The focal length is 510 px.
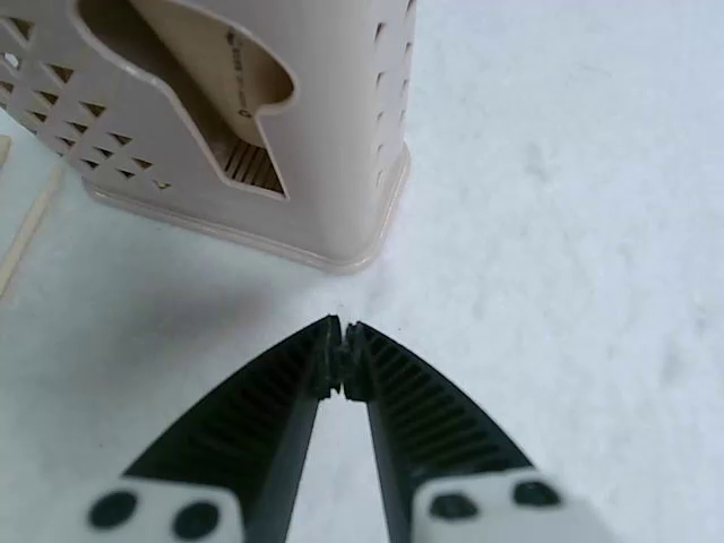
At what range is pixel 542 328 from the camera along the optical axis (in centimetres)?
20.6

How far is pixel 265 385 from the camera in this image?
4.28 inches

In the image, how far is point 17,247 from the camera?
22.9 cm

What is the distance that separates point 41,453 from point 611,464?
0.703ft

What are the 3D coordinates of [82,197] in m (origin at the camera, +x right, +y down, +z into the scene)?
(-0.135, -0.035, 0.237)

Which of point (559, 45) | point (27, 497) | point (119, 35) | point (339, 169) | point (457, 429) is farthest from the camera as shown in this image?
point (559, 45)

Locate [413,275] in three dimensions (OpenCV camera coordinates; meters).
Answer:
(0.017, 0.001, 0.216)

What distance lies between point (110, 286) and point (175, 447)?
15.5cm

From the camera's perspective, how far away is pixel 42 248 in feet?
0.75

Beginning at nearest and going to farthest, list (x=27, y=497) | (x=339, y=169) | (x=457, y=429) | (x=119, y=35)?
1. (x=457, y=429)
2. (x=119, y=35)
3. (x=339, y=169)
4. (x=27, y=497)

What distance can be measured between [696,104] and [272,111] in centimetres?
21.6

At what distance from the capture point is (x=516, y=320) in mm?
207

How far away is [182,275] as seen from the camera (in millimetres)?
220

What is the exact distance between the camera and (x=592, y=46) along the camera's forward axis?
257mm

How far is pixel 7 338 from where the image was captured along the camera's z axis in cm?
21.3

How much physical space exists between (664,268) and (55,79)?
0.23 meters

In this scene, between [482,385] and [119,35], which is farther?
[482,385]

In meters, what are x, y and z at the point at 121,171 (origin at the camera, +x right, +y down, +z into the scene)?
(-0.095, -0.038, 0.194)

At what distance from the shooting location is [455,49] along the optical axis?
0.855 ft

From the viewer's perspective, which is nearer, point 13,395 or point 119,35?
point 119,35

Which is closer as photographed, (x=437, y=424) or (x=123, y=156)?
(x=437, y=424)

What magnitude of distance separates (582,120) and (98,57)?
204 millimetres

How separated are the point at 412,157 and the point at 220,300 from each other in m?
0.11
